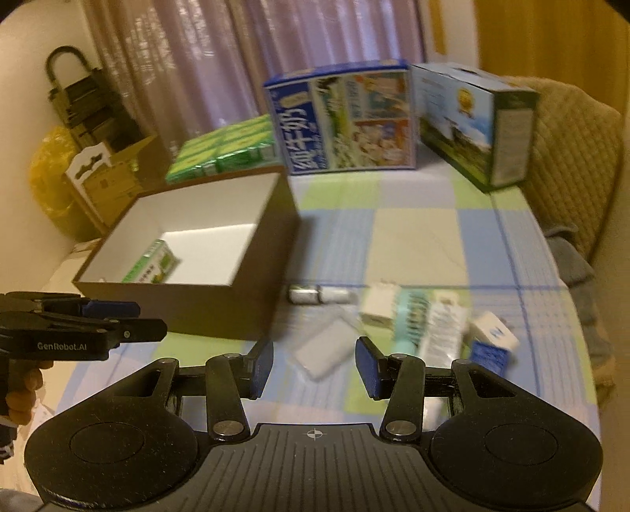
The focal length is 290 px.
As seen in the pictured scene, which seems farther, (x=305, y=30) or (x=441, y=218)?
(x=305, y=30)

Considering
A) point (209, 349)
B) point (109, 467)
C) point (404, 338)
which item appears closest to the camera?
point (109, 467)

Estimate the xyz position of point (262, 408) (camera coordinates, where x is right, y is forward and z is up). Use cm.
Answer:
(-6.3, 31.4, -15.9)

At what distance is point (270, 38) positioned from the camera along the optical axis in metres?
1.107

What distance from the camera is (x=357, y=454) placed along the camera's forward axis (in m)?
0.050

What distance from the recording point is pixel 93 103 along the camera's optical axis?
1245mm

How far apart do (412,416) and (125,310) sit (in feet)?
0.892

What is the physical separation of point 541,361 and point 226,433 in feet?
1.205

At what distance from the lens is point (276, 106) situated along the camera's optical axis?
520 millimetres

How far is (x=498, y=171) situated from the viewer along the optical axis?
0.445 metres

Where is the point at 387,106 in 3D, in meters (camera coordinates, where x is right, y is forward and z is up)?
(0.135, 0.481, 0.311)

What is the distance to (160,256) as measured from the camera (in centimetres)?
48.7

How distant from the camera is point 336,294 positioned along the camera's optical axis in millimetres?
389

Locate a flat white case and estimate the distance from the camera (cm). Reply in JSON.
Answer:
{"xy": [324, 352], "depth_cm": 35.1}

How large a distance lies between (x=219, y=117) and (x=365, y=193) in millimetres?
1417

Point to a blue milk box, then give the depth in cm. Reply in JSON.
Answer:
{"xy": [342, 122], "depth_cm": 52.7}

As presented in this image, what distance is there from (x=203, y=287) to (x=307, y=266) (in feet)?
0.622

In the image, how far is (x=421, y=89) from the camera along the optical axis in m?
0.536

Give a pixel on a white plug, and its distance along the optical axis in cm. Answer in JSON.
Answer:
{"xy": [380, 303], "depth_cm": 35.4}

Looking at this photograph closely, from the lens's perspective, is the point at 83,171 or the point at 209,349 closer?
the point at 209,349
